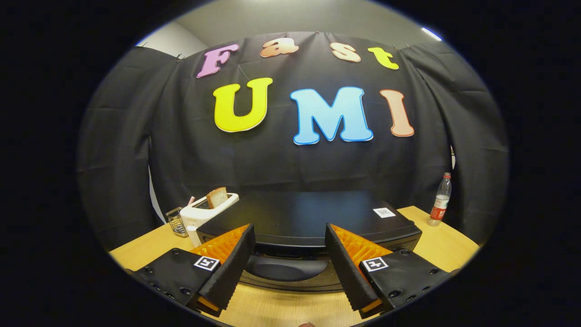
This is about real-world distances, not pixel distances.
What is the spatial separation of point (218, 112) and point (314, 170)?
1.917 feet

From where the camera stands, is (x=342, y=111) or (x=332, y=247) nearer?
(x=332, y=247)

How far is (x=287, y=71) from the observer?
615mm

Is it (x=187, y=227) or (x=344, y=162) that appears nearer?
(x=187, y=227)

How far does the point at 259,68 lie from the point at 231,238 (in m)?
0.89

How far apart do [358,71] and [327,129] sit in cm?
46.5

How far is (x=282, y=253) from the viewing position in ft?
0.48

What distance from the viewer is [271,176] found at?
64.3cm

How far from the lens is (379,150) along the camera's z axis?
23.20 inches

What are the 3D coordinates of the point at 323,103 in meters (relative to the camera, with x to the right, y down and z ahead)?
(0.131, -0.342, 0.603)

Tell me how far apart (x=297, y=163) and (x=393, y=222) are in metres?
0.50

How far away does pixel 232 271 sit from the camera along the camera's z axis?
0.07 m

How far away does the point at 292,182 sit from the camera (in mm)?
638

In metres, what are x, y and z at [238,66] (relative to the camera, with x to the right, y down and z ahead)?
(-0.333, -0.708, 0.631)

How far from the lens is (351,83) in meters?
0.59

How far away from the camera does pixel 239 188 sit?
0.66 metres
